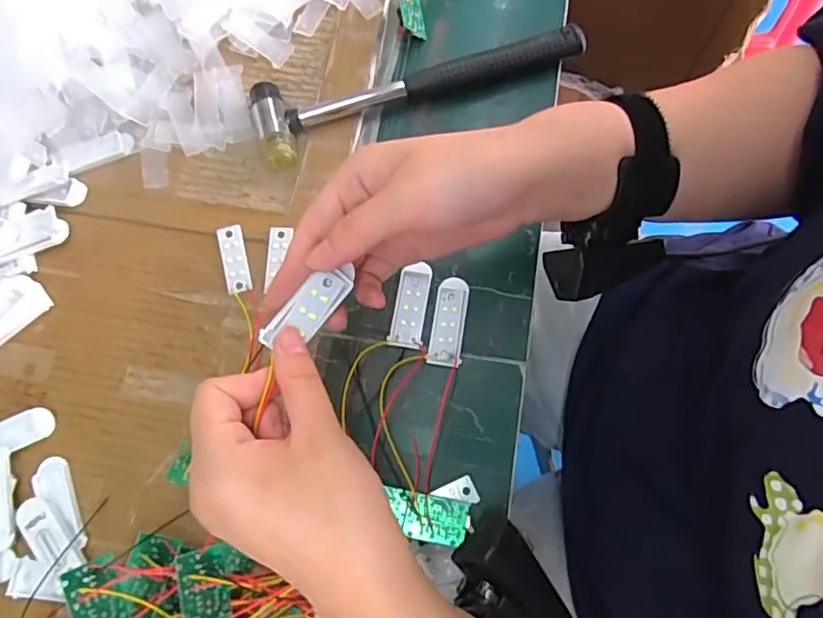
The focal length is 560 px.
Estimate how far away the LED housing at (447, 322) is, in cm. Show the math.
Edges: (455, 277), (442, 366)
True span parallel to the image plane ~ 5.7 cm
Span in pixels = sqrt((455 - 442)**2 + (366 - 277)**2) = 90 px
Depth = focal length * true span / span in pixels = 560 * 5.7 / 90 = 35.5 cm
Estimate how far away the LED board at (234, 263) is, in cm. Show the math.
Edges: (227, 226), (240, 293)
True span parallel to the image plane ~ 4.6 cm
Span in pixels = sqrt((240 - 227)**2 + (293 - 226)**2) = 68 px
Depth = focal length * true span / span in pixels = 560 * 4.6 / 68 = 37.9 cm
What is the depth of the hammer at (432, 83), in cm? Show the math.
Edges: (251, 115), (585, 51)
True span parallel to the image plane ~ 24.4 cm
Span in pixels = sqrt((585 - 251)**2 + (115 - 51)**2) = 340 px
Depth = focal length * true span / span in pixels = 560 * 24.4 / 340 = 40.2 cm
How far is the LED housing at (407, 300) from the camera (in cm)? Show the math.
Edges: (421, 261), (403, 347)
True span parallel to the image plane ~ 5.7 cm
Span in pixels = sqrt((421 - 403)**2 + (347 - 261)**2) = 88 px
Depth = focal length * true span / span in pixels = 560 * 5.7 / 88 = 36.3 cm
